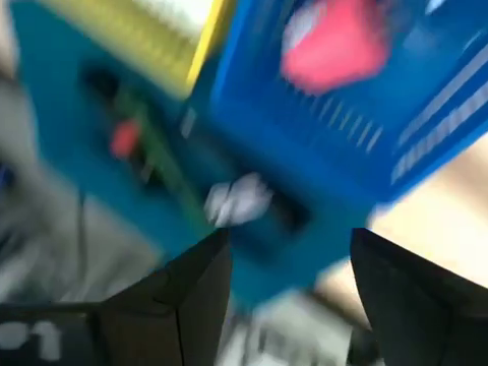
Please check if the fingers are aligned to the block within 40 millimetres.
no

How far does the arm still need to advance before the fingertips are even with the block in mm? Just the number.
78

